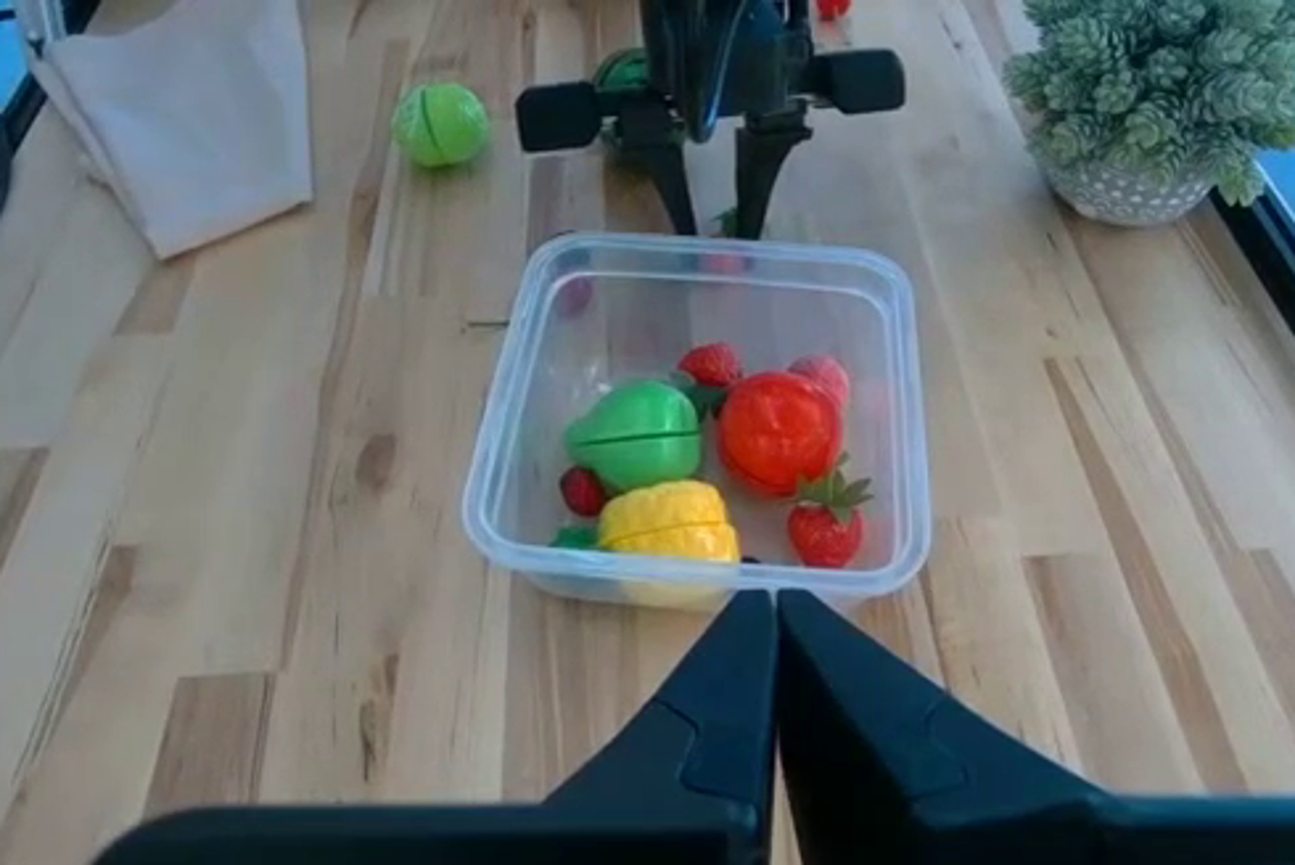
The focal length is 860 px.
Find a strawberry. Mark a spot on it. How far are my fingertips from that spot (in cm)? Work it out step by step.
Where the fingertips would meet: at (777, 626), depth ≈ 10.9 cm
Strawberry: at (828, 527), depth ≈ 36.0 cm
Forward = object depth − fingertip depth = 36.0 − 10.9 = 25.1 cm
Right of the fingertips ≈ 4.6 cm
Down from the fingertips ≈ 0.2 cm
Distance = √(forward² + right² + down²) = √(25.1² + 4.6² + 0.2²) = 25.5 cm
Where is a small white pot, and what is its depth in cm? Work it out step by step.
Pixel: (1116, 197)
Edge pixels: (1053, 187), (1197, 206)
Span in pixels = √((1197 − 1053)² + (206 − 187)²) = 145 px
Real span ≈ 7.6 cm
Depth = focal length × real span / span in pixels = 860 × 7.6 / 145 = 45.1 cm
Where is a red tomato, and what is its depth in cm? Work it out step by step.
Pixel: (780, 421)
Edge pixels: (723, 404), (836, 461)
Span in pixels = √((836 − 723)² + (461 − 404)²) = 127 px
Real span ≈ 5.5 cm
Depth = focal length × real span / span in pixels = 860 × 5.5 / 127 = 37.2 cm
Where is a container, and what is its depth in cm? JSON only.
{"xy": [627, 300], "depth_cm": 40.6}
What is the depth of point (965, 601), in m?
0.36
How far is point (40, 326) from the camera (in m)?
0.45
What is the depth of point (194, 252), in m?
0.48
